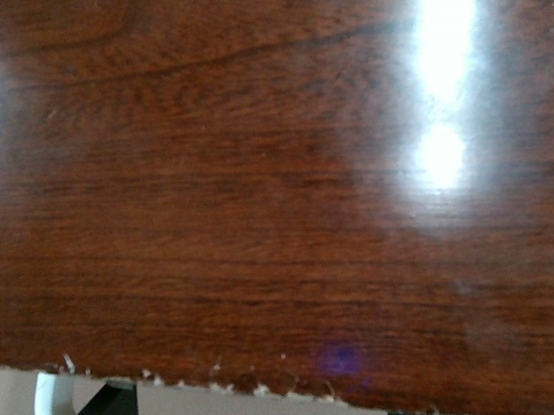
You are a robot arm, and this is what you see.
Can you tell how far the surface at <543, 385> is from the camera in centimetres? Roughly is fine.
8
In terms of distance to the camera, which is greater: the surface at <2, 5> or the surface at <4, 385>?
surface at <4, 385>
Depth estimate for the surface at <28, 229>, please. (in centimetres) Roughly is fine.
12
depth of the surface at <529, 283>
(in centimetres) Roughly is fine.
9
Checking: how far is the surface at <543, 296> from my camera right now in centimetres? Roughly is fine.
9
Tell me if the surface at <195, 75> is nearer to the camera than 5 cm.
No
